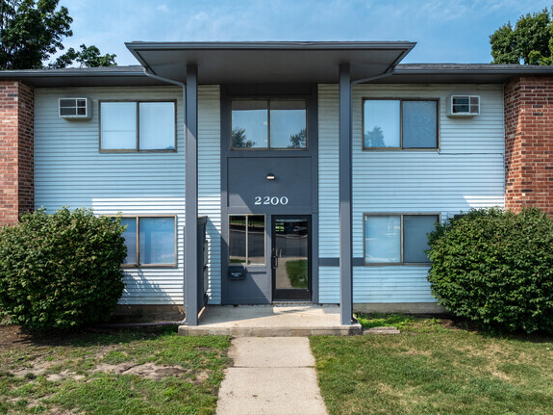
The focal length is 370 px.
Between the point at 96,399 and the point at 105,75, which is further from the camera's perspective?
the point at 105,75

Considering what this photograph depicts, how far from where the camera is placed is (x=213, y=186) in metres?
8.09

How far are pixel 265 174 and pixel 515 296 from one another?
16.6ft

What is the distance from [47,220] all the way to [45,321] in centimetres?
175

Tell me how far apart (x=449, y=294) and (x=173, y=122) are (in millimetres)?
6514

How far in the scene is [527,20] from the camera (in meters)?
21.6

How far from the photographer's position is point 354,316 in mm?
7703

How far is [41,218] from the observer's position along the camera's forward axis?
22.1 ft

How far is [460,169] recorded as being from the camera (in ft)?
27.0

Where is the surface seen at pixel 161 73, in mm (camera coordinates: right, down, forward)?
(-2210, -2560, 7072)

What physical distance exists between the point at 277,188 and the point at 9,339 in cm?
572

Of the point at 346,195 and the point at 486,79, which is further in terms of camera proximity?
the point at 486,79

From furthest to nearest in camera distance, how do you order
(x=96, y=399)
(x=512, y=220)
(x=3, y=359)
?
(x=512, y=220)
(x=3, y=359)
(x=96, y=399)

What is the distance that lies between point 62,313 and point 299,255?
458 centimetres

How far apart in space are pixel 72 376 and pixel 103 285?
5.81 feet

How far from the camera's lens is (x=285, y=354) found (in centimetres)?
576

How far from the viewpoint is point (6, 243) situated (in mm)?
6274

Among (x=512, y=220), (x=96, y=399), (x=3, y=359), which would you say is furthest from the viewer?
(x=512, y=220)

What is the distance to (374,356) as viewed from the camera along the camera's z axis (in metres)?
5.64

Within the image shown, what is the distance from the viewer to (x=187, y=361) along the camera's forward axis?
5.43 meters

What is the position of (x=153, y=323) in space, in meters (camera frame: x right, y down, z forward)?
(-2.42, 2.27, 7.26)

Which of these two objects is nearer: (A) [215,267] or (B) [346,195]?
(B) [346,195]

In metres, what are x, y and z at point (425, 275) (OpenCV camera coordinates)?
(3.22, 1.48, 8.14)
